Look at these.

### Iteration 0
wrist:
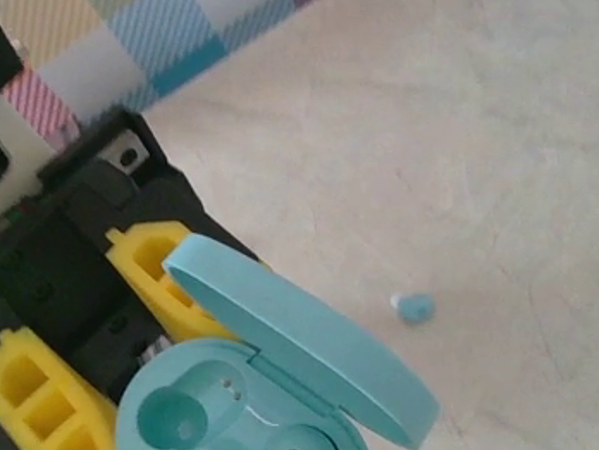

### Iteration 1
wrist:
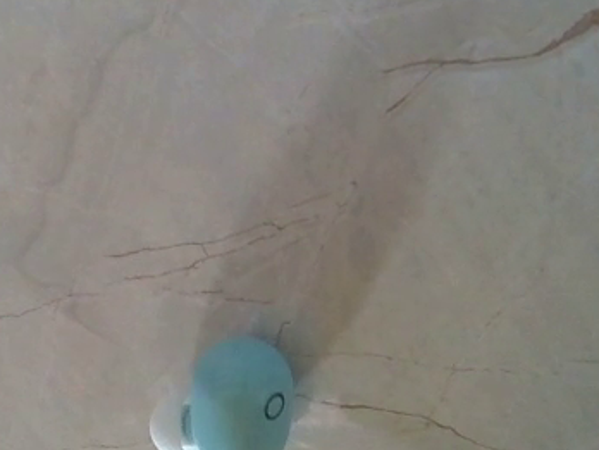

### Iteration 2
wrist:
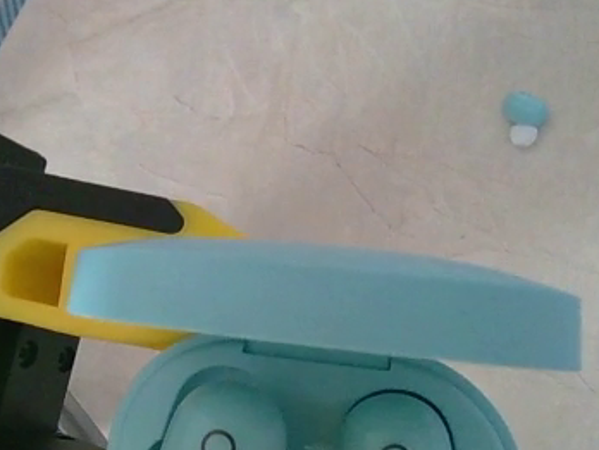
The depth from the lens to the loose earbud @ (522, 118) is 35.1 cm.
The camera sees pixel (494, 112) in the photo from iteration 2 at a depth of 36.9 cm.
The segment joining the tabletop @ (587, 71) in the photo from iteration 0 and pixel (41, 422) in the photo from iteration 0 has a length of 49.0 cm.
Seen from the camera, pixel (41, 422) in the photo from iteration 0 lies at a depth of 14.6 cm.
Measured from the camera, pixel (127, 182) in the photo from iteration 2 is 47.9 cm away.
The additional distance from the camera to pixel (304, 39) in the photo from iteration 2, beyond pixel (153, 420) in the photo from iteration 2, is 34.1 cm.
